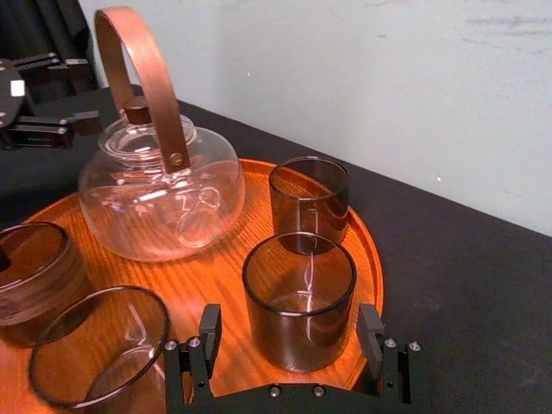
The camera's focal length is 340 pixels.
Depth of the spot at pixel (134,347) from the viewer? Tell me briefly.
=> Close to 22.2 cm.
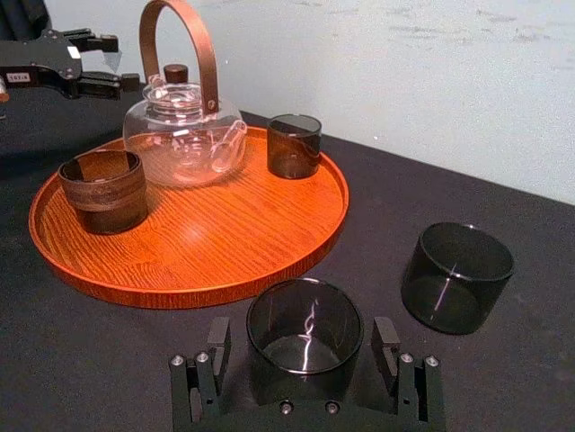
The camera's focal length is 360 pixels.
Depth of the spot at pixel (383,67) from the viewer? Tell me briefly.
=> Close to 48.1 cm.
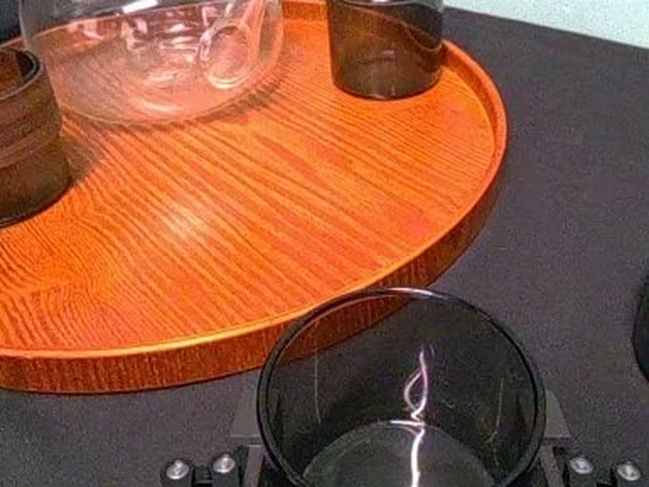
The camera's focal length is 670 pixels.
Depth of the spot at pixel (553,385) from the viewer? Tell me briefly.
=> Close to 22.1 cm.
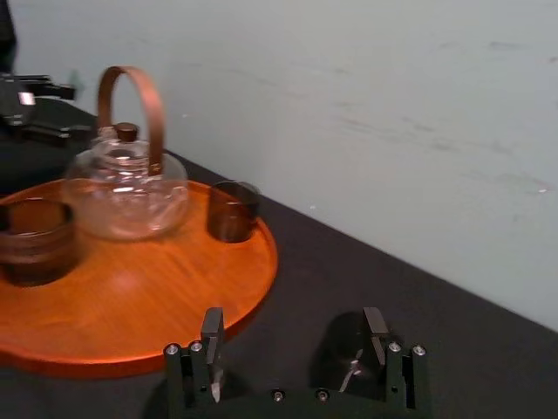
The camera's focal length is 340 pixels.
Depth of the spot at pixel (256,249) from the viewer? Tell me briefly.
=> Close to 44.4 cm.
